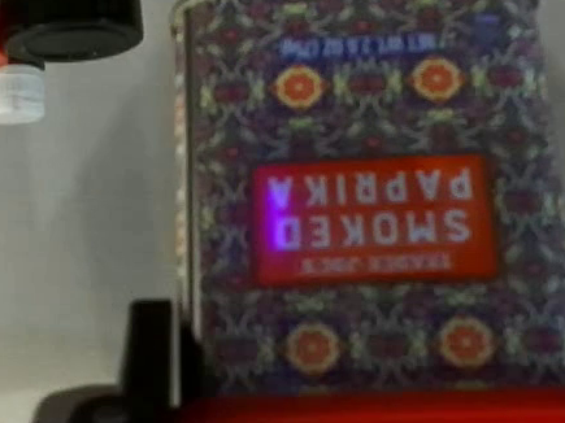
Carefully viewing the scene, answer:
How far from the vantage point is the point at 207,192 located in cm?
15.1

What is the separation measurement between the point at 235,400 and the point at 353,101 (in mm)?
52

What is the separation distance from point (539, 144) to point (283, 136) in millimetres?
40

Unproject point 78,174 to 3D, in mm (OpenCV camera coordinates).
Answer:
(-128, -23, 592)

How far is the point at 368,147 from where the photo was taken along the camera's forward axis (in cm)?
15.3

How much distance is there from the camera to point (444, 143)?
153 mm

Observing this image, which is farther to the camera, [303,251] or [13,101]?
[13,101]

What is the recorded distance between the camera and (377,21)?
0.531ft

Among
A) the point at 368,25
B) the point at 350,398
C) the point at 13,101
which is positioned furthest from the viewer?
the point at 13,101

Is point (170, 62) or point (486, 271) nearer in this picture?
point (486, 271)

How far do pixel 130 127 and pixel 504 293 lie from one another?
1.538ft

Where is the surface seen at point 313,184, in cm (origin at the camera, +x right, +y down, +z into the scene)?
(0.5, -0.4, 15.1)

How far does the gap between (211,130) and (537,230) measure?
0.173ft

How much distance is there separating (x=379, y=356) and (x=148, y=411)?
0.122 feet

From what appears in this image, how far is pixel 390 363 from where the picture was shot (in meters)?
0.139

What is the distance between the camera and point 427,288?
14.3 centimetres

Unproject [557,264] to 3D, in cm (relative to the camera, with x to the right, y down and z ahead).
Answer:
(4.1, 0.8, 14.6)

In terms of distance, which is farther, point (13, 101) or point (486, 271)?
point (13, 101)

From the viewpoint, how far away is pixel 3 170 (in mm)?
595

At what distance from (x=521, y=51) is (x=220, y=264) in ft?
0.197

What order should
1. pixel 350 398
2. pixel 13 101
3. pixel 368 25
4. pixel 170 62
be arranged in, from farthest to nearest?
pixel 170 62 → pixel 13 101 → pixel 368 25 → pixel 350 398

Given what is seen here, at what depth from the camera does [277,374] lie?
13.9 centimetres

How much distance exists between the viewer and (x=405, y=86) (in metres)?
0.157
